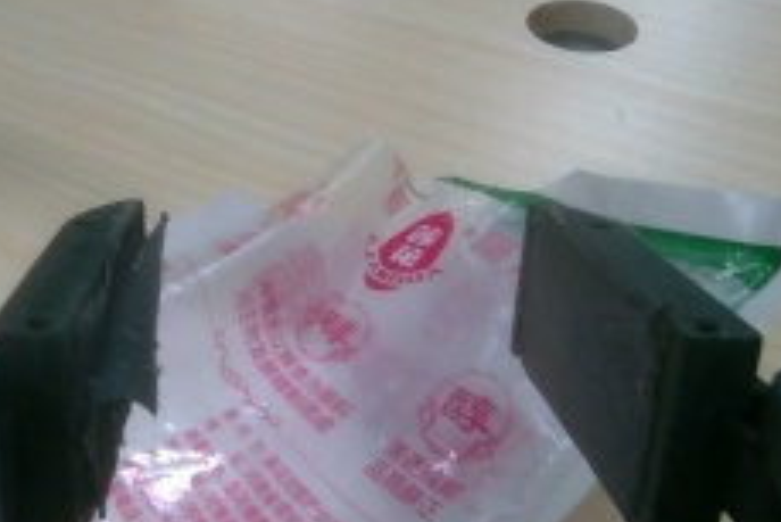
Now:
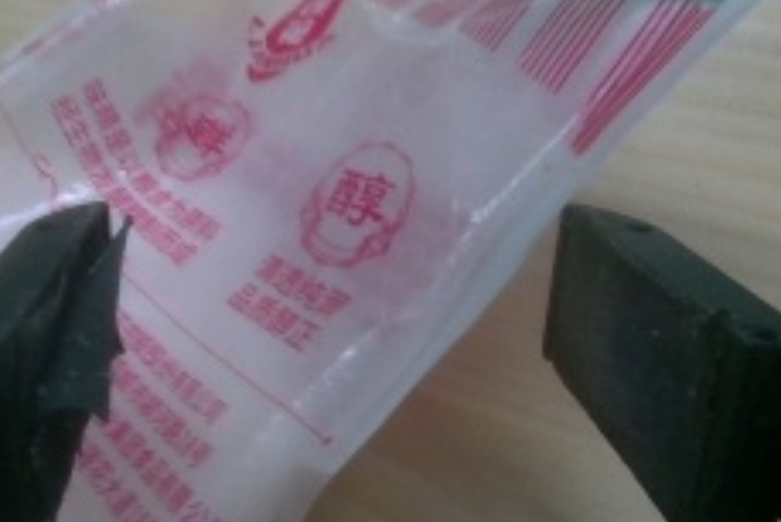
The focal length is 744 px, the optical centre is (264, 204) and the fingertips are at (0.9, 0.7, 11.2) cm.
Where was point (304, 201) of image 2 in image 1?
[421, 401]
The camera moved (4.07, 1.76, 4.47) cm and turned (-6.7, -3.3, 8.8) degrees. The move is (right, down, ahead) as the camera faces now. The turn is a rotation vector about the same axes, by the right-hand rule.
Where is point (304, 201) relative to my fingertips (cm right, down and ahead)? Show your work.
Same point in image 1: (421, 401)
Lens distortion: small
Without the rotation = (421, 401) rotated by (6.7, 3.3, -8.8) degrees = (484, 284)
Disparity in x = 484 - 304 = 180 px
Pixels from centre = 484 - 264 = 220 px
Depth = (focal length · move right - pixels from centre · move ahead) / disparity = (744 · 4.07 - 220 · 4.47) / 180 = (3028.08 - 983.4) / 180 = 2044.68 / 180 = 11.4 cm
Right of the camera = (x - centre x) · depth / focal length = (304 - 264) · 11.4 / 744 = 0.6 cm
Down from the camera = (y - centre y) · depth / focal length = (201 - 204) · 11.4 / 744 = 0.0 cm
Offset = (right, down, depth) - fingertips = (0.6, 0.0, 11.4) - (0.9, 0.7, 11.2) = (-0.3, -0.7, 0.2) cm
Is that point where the fingertips would close? yes
